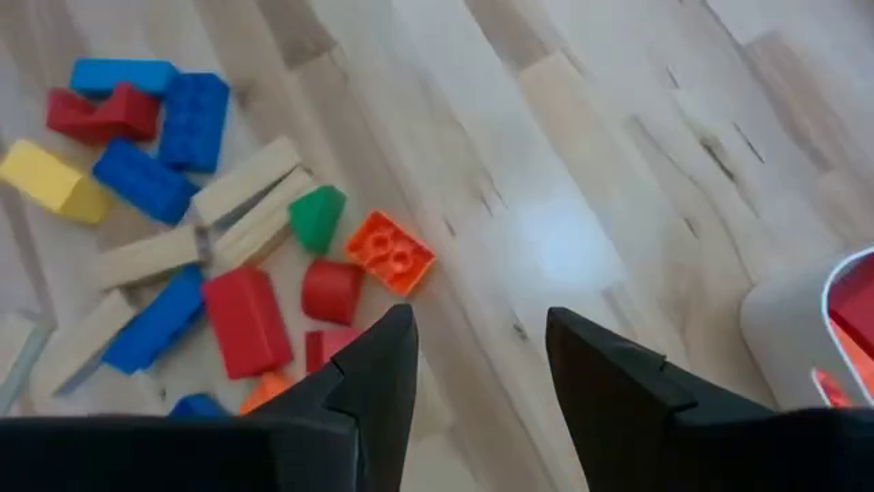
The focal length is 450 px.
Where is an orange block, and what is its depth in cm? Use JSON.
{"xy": [389, 253], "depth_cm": 26.2}
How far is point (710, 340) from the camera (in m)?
0.248
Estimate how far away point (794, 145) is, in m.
0.260
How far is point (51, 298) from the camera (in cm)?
31.1
